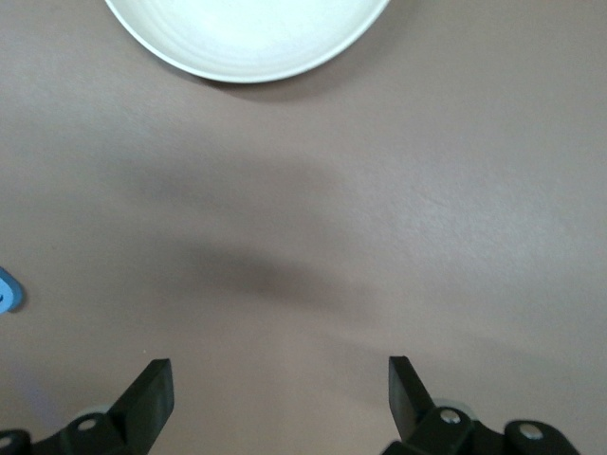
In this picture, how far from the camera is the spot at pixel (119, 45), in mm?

247 mm.

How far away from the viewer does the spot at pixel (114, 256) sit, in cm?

26.2 cm.

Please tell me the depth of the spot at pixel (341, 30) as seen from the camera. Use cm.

22.5 cm.

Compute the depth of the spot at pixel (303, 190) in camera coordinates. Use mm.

250 mm.

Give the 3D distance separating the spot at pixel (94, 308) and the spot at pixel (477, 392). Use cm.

28.3 cm.

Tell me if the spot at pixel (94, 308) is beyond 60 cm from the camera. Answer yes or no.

No.

